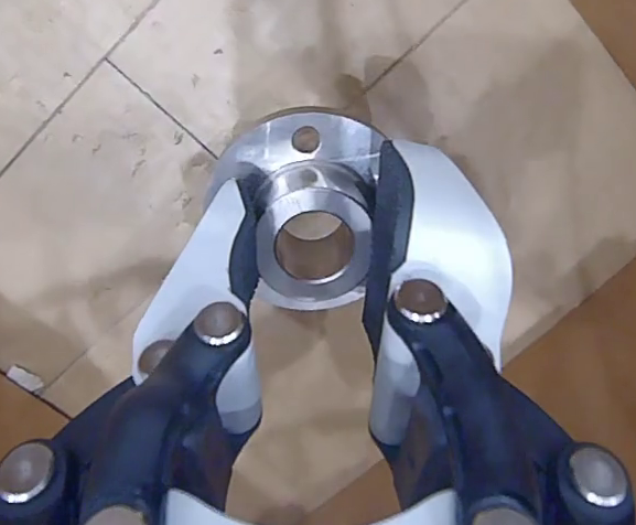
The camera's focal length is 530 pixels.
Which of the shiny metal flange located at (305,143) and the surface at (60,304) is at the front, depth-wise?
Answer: the shiny metal flange located at (305,143)
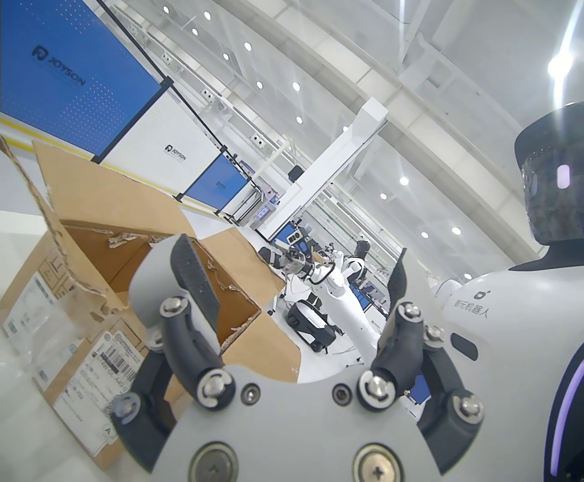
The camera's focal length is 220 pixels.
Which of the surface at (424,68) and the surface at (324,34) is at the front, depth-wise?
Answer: the surface at (424,68)
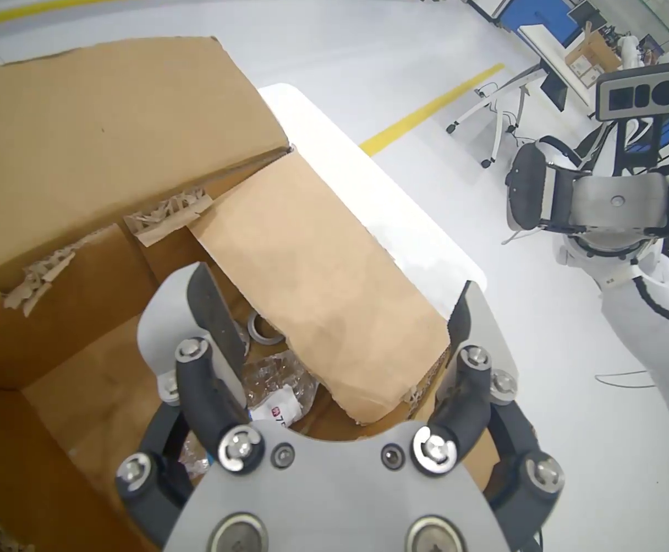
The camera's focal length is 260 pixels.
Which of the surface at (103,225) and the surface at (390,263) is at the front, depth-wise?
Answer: the surface at (103,225)
